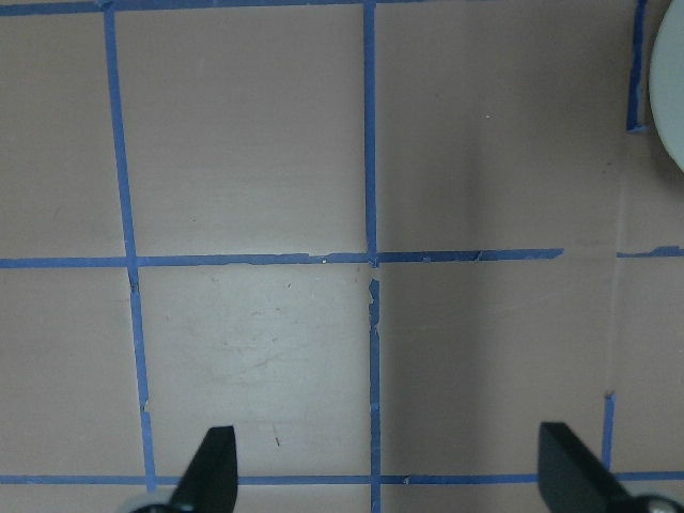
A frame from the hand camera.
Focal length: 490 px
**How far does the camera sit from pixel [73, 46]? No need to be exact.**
About 0.45 meters.

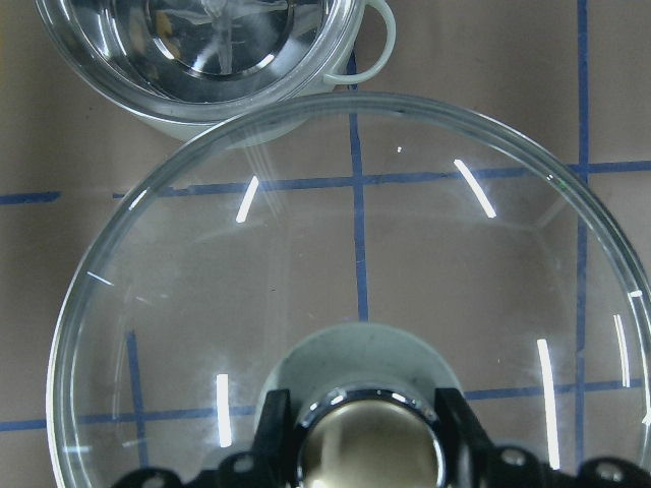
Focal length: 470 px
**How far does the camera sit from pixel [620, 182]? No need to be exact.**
About 0.49 meters.

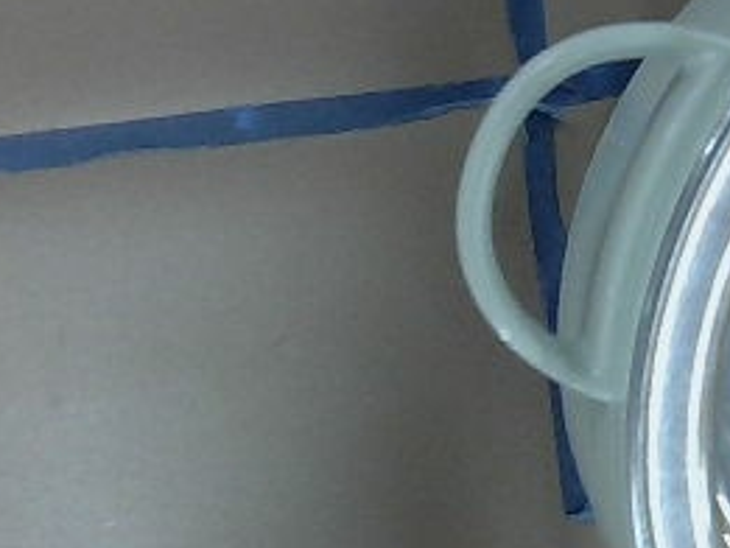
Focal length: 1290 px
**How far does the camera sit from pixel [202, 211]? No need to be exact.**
About 0.36 meters.

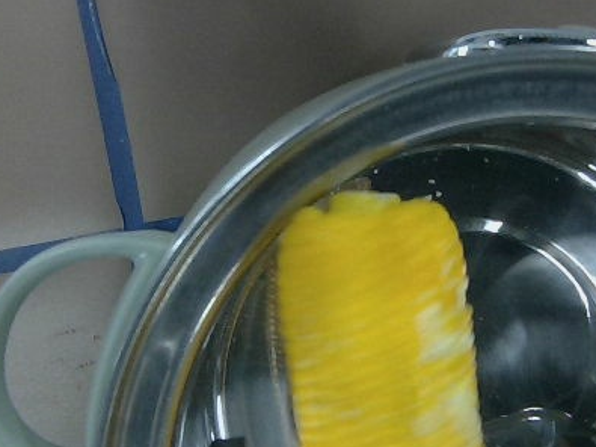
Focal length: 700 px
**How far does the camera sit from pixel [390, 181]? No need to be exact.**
About 0.26 meters.

